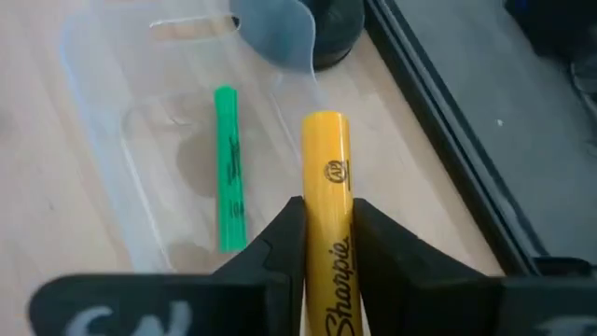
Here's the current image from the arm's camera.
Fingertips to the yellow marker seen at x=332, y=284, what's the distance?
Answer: about 2.7 cm
